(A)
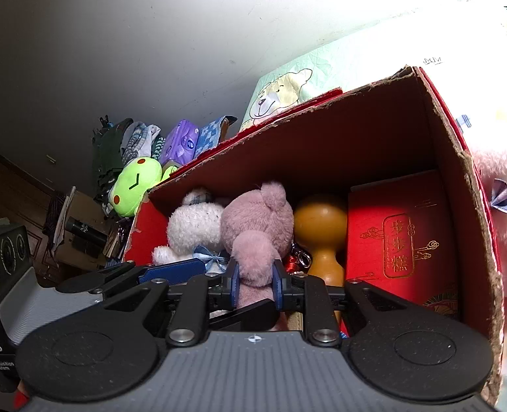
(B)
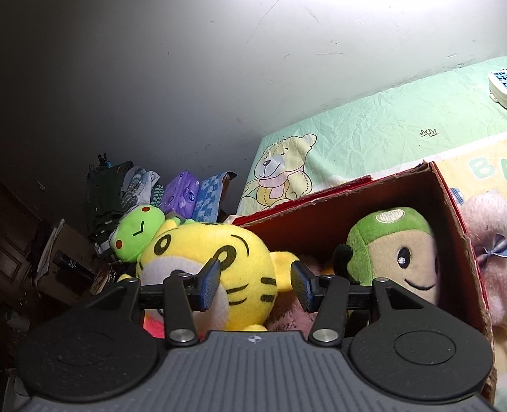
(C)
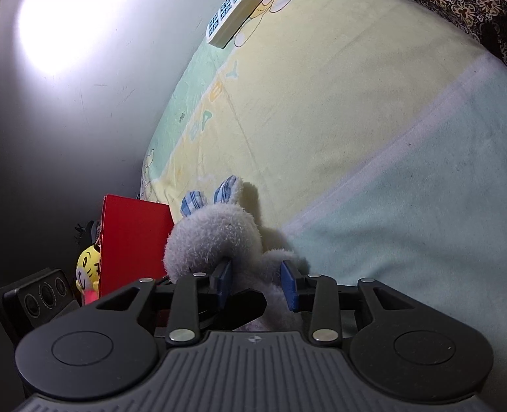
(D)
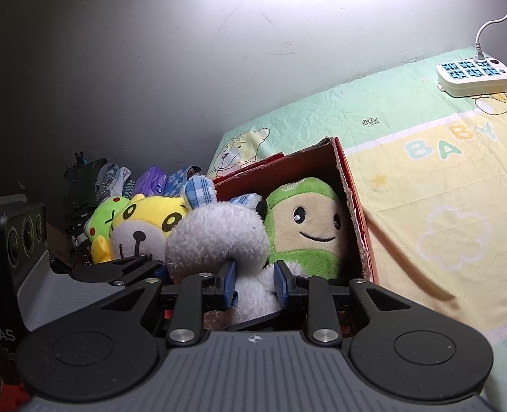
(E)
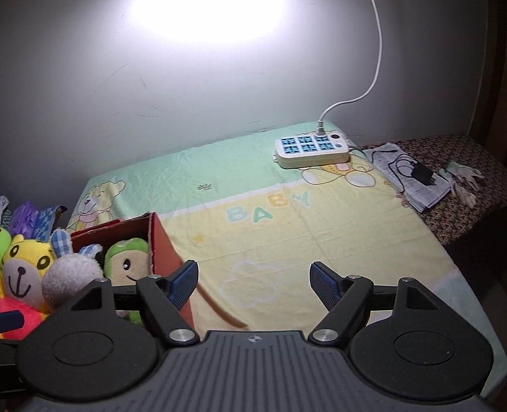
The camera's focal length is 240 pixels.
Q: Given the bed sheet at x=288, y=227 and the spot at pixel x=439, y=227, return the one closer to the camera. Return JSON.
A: {"value": "bed sheet at x=288, y=227"}
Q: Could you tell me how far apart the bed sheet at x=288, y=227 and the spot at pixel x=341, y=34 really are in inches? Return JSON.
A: {"value_in": 22.3}
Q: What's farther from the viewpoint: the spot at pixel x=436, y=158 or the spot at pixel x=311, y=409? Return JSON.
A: {"value": "spot at pixel x=436, y=158"}
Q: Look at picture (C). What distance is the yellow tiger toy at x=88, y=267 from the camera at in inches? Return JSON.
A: {"value_in": 15.4}
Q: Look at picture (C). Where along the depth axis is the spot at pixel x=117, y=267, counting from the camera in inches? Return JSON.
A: {"value_in": 11.9}
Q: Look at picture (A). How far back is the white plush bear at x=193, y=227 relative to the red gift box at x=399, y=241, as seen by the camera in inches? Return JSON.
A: {"value_in": 2.7}
